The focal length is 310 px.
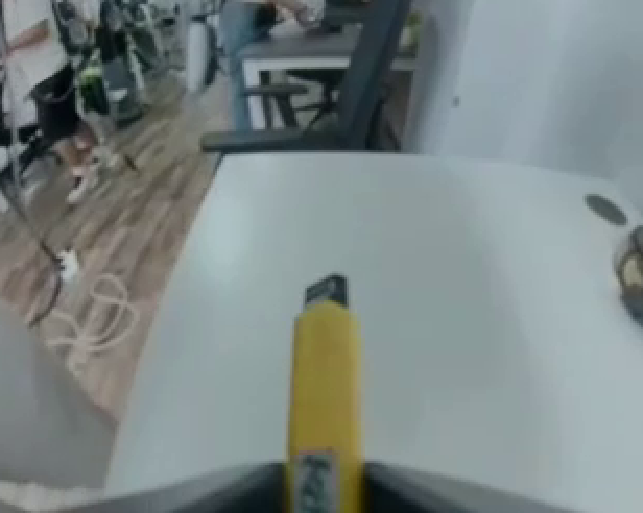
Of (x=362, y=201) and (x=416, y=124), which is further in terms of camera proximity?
(x=416, y=124)

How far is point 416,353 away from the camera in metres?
0.202

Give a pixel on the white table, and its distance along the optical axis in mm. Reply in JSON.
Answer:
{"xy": [483, 349], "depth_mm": 203}

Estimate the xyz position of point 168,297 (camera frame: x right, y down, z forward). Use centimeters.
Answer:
(-12.6, 3.0, 24.0)

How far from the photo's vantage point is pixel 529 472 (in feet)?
0.455

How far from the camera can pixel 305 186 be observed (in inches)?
13.88

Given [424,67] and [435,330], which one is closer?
[435,330]

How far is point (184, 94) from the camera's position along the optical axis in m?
3.456

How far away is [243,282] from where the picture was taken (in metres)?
0.251

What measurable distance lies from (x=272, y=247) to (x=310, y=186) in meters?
0.104

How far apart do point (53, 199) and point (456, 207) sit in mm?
2655

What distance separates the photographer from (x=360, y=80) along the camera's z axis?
0.765 m

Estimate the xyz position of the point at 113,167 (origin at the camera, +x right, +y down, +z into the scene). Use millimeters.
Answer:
(-1561, -724, 2155)

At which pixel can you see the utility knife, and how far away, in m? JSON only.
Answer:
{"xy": [320, 436], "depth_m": 0.101}

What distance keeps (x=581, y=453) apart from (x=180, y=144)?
273.7 centimetres

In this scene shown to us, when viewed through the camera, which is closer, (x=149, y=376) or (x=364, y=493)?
(x=364, y=493)

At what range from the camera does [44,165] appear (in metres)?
2.262

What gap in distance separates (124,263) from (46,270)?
19.97 inches

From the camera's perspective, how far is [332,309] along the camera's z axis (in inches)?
5.07
